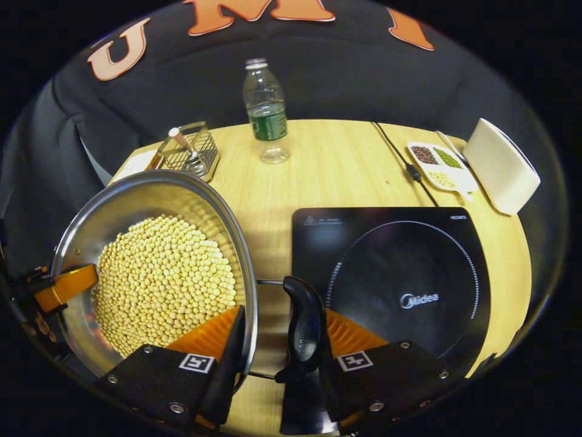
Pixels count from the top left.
1. Along the viewing direction, how far away is the spot at pixel 209,362?
2.2 inches
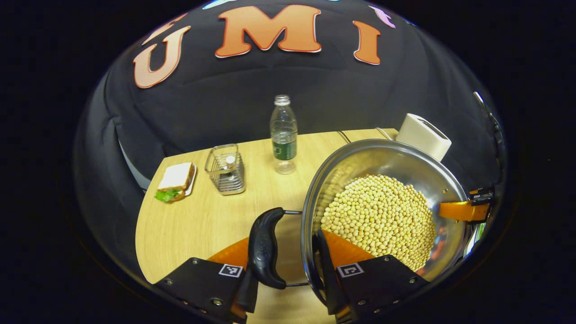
2. Along the viewing direction, how far away is the spot at pixel 365,253?
3.1 inches
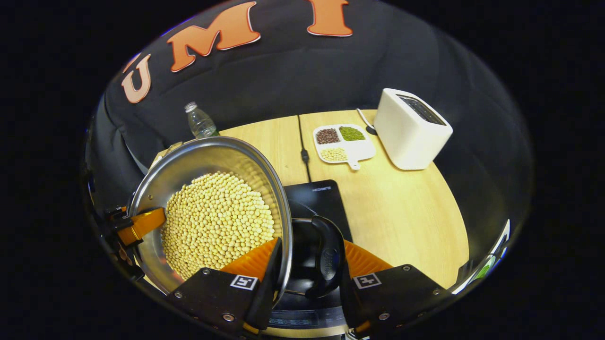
3. Along the viewing direction, how far away is the spot at pixel 381,220?
9.3 inches
